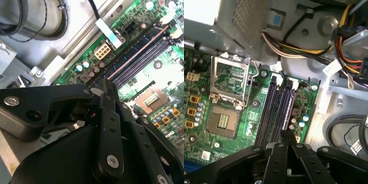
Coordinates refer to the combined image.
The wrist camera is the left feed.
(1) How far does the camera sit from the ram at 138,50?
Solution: The depth is 15.9 centimetres.
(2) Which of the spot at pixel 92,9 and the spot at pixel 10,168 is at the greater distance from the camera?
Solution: I'd go with the spot at pixel 92,9.
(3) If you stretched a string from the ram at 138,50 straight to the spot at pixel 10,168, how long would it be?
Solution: Looks like 14.7 centimetres.
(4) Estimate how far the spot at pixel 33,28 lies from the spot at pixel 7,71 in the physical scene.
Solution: Around 6.2 centimetres, point to point.
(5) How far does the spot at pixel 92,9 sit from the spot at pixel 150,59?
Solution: Roughly 9.5 centimetres.
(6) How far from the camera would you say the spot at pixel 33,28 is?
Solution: Roughly 19.3 centimetres from the viewpoint.
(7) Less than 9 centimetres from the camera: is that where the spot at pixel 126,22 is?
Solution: No
